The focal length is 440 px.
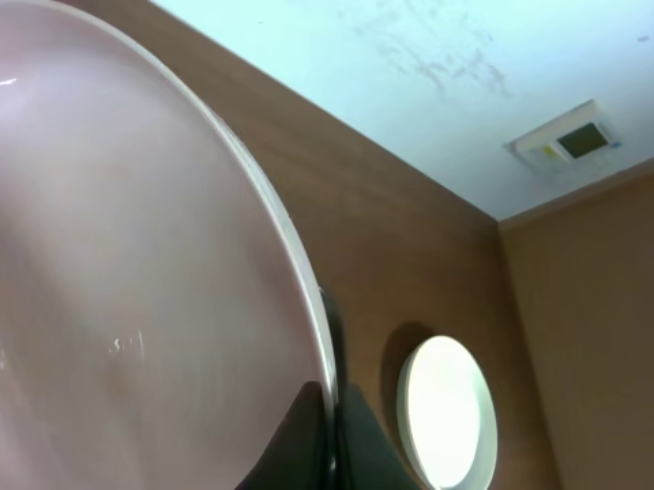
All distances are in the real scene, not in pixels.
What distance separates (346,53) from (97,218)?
0.452m

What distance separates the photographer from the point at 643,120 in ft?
2.081

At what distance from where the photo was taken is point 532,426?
67.7cm

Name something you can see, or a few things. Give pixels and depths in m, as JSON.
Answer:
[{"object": "round white shallow plate", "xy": [87, 259], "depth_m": 0.130}]

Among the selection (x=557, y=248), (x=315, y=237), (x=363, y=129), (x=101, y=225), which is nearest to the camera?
(x=101, y=225)

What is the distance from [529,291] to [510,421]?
0.263 m

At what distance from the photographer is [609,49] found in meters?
0.523

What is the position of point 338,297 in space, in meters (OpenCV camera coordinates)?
(0.012, 0.056, 0.476)

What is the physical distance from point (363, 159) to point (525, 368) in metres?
0.448

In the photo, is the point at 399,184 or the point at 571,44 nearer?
the point at 571,44

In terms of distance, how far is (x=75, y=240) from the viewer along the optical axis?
12.9cm

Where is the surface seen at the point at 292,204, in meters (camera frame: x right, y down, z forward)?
(-0.037, -0.044, 0.479)

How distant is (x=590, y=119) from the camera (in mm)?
625

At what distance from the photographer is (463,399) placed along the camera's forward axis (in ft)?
1.848

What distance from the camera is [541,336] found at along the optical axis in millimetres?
771

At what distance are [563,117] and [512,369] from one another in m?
0.391

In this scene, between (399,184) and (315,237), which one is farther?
(399,184)

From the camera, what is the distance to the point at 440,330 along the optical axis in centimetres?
59.7
